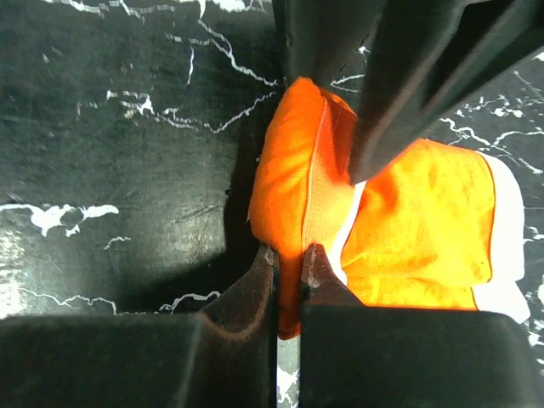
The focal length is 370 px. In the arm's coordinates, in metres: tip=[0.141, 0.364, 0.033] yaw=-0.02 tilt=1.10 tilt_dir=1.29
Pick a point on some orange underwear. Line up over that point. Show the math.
Orange underwear: pixel (414, 222)
Spot straight below the gripper: (277, 253)
Error right in the image ≈ 0.053 m
Error up in the image ≈ 0.013 m
Image right, in the arm's axes = (cos(yaw), sin(yaw)) = (cos(-0.02), sin(-0.02)) = (1.000, -0.020)
Image up, in the arm's axes = (-sin(yaw), cos(yaw)) = (0.020, 1.000)
Move = error right · image right + error up · image up = 0.053 · (1.000, -0.020) + 0.013 · (0.020, 1.000) = (0.053, 0.012) m
Goal = tip + move = (0.141, 0.364) + (0.053, 0.012) = (0.194, 0.376) m
Distance to move = √(0.053² + 0.012²) = 0.054 m
Lined up already (within 0.02 m)? 0.054 ≥ 0.02, so no
